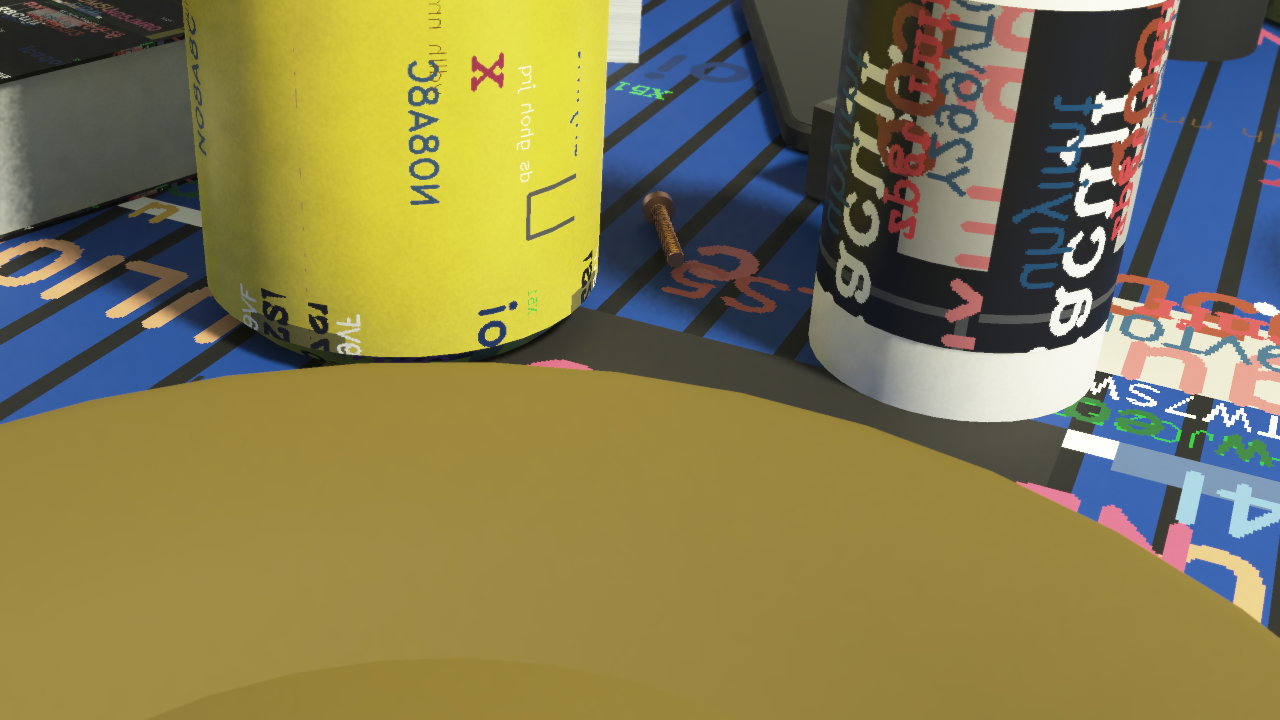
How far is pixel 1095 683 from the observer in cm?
20.9

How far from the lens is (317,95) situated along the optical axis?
0.891 ft

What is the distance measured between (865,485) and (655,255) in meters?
0.13

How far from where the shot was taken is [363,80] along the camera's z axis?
0.27 metres

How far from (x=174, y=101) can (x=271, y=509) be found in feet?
0.54

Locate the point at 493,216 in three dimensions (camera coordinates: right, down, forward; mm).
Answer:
(-27, -26, 288)

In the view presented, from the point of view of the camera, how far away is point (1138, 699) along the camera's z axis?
0.21 m

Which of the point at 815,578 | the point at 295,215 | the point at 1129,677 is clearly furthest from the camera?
the point at 295,215

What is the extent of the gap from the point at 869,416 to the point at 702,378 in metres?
0.03

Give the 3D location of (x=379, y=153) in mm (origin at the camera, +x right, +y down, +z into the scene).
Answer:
(-46, -36, 275)

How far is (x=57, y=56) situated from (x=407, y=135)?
11.4cm

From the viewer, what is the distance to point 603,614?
0.23m

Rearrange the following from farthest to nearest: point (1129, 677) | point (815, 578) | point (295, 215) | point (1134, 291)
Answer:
point (1134, 291)
point (295, 215)
point (815, 578)
point (1129, 677)

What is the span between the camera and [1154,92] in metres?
0.28

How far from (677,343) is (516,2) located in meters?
0.08

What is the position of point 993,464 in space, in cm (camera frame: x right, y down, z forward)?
(6.4, 1.9, 28.5)

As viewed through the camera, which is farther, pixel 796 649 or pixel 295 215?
pixel 295 215

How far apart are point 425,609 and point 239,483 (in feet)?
0.12

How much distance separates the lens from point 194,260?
34.0 cm

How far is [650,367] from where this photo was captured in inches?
12.20

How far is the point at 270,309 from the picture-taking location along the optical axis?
0.30 m

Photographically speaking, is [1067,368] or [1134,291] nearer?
[1067,368]

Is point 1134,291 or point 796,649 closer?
point 796,649
